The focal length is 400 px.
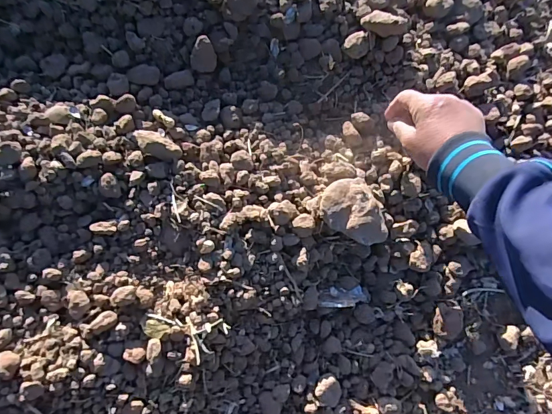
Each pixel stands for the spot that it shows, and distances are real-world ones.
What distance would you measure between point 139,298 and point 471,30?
506 mm

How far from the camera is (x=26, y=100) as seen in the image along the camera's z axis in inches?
16.41

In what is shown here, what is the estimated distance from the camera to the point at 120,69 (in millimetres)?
442

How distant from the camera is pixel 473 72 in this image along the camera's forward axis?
47.7 cm

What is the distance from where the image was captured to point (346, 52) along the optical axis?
0.470 m

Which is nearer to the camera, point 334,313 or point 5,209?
point 5,209

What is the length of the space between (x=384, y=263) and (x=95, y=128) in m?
0.357

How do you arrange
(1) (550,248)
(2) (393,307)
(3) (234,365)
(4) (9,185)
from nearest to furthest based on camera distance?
(1) (550,248)
(4) (9,185)
(3) (234,365)
(2) (393,307)

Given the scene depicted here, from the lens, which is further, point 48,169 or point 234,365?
point 234,365

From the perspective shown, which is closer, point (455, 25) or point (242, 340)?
point (242, 340)

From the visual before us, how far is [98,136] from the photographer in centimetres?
41.6

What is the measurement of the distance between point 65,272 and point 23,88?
203mm

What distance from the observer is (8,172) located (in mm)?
382

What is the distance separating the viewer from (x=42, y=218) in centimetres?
40.1

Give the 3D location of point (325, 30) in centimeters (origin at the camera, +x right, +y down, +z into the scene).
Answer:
(5.9, -21.0, 47.1)

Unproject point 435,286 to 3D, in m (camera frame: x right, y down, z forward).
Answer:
(0.192, 0.096, 0.477)

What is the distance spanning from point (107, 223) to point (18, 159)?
10.2cm

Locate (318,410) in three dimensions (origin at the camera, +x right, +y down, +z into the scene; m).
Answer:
(0.049, 0.232, 0.453)

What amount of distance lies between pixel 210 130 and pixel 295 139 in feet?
0.332

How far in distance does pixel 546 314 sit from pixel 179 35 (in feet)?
1.450

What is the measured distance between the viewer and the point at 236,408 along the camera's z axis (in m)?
0.431

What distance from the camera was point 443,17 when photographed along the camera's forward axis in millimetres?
493

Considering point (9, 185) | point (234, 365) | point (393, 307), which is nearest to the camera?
point (9, 185)
